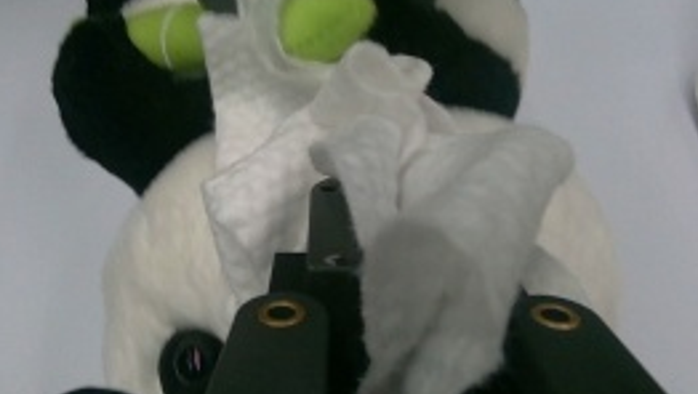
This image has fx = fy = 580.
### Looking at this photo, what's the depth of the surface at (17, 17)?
Somewhere near 27 cm.

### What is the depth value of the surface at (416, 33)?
It's roughly 15 cm from the lens.

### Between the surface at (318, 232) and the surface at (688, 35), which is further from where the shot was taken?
The surface at (688, 35), it's more distant.

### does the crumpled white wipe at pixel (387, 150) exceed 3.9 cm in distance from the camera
yes

